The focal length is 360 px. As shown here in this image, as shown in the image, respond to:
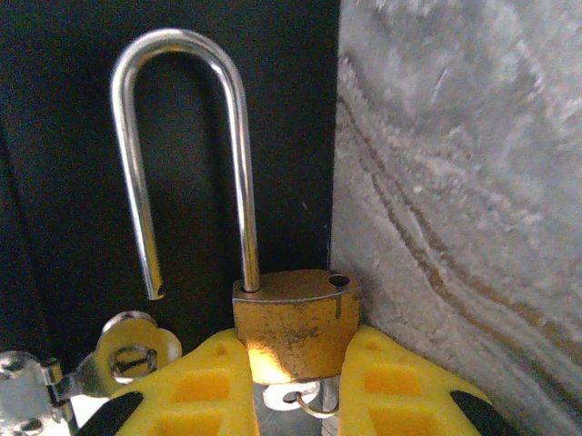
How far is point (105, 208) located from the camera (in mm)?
83

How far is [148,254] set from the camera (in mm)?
80

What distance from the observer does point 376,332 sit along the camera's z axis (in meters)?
0.09

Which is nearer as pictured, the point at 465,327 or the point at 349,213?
the point at 465,327

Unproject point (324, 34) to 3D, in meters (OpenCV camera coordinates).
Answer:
(0.008, -0.044, 0.084)

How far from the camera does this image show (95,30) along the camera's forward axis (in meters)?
0.07

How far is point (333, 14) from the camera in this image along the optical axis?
83 mm

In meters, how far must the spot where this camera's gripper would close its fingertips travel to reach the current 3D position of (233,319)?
0.02

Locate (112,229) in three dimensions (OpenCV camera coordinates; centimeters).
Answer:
(-4.3, 0.3, 8.5)

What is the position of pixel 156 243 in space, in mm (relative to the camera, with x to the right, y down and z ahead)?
(-34, 6, 89)

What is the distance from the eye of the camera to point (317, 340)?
82 millimetres

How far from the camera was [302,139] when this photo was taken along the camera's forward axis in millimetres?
90

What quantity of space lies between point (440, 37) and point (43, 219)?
0.298 ft

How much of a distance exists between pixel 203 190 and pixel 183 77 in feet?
0.09

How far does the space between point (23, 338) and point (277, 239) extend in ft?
0.22

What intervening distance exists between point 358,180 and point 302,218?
0.02 metres

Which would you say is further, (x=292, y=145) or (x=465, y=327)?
(x=292, y=145)

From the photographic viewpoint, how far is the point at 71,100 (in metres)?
0.07

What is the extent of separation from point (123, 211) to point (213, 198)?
0.070 feet

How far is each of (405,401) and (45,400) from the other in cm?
8.6

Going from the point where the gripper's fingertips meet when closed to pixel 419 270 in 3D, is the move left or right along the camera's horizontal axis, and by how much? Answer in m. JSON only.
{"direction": "right", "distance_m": 0.026}

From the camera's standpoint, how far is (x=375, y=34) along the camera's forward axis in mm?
74

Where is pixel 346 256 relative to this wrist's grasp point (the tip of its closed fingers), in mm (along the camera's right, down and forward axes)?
(14, -25, 4)
